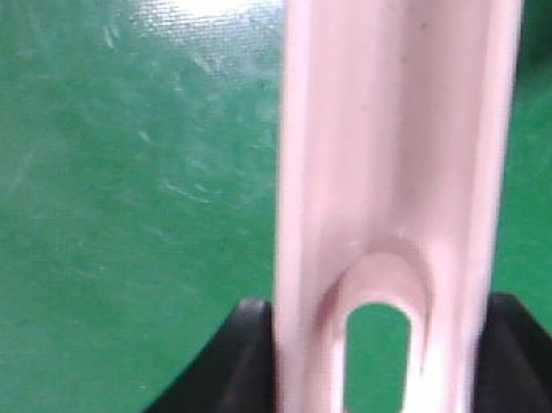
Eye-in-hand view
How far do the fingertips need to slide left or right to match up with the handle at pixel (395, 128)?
right by 0.3cm
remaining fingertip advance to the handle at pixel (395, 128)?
1.1cm
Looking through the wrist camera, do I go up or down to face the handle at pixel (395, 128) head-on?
up
